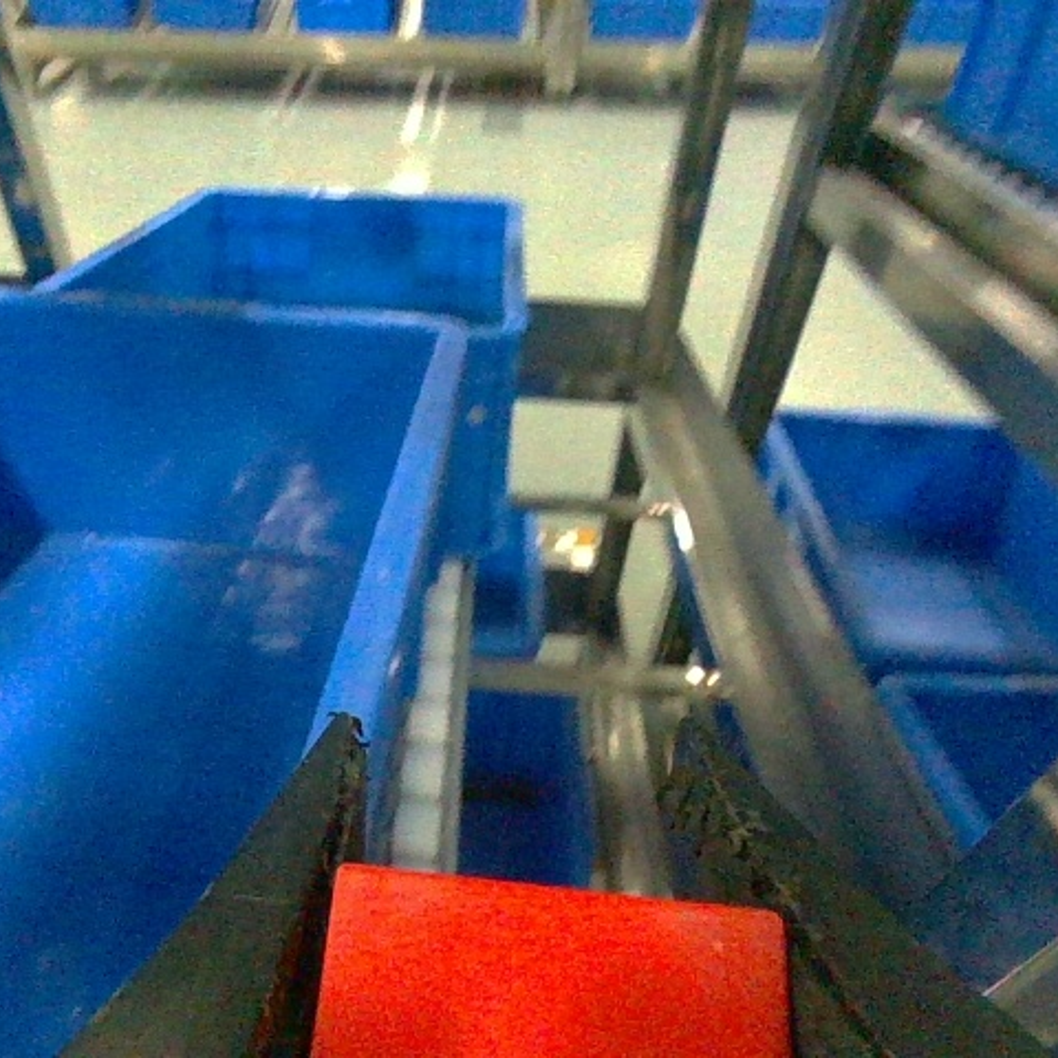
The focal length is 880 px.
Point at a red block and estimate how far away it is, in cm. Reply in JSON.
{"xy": [446, 968], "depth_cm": 6.8}
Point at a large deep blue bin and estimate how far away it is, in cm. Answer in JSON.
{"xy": [58, 563], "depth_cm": 57.5}
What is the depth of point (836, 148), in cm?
71.8
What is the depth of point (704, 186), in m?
0.789
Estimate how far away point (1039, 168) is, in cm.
68.5
